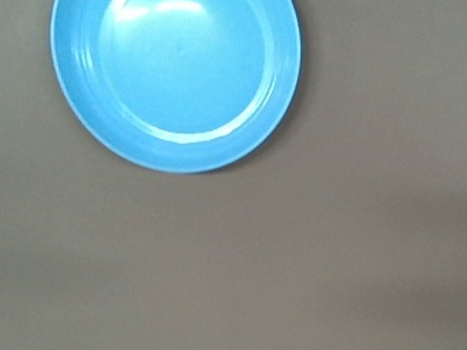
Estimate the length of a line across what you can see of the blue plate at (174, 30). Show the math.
Real size ~ 20.0 cm
Edge pixels: (51, 42), (299, 42)
Size in the image = 299 - 51 = 248 px
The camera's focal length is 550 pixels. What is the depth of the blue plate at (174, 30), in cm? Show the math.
Distance from the camera = focal length * real size / size in the image = 550 * 20.0 / 248 = 44.4 cm
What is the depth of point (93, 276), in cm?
51.1
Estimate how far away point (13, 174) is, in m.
0.486
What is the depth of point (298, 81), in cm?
46.6
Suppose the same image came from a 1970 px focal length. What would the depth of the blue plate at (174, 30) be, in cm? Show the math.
Distance from the camera = focal length * real size / size in the image = 1970 * 20.0 / 248 = 158.9 cm
